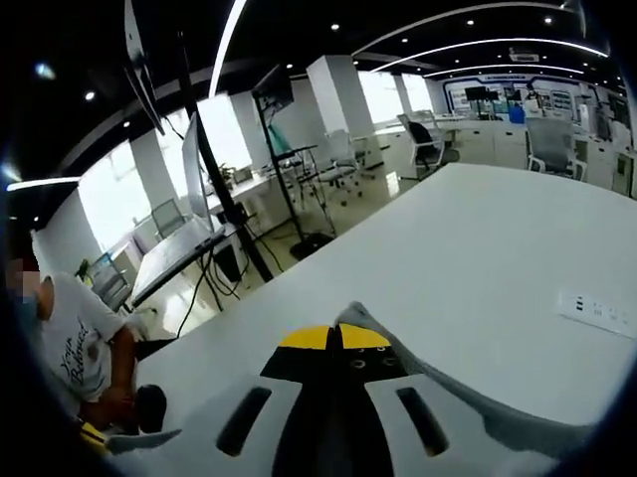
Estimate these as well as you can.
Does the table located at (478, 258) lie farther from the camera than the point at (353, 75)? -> No
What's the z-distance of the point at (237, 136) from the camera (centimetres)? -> 377.9 centimetres
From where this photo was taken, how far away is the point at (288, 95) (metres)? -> 1.221 metres
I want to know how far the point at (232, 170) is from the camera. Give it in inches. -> 104.4 inches
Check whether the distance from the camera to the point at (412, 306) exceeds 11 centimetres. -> Yes
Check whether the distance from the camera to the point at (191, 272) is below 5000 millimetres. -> Yes
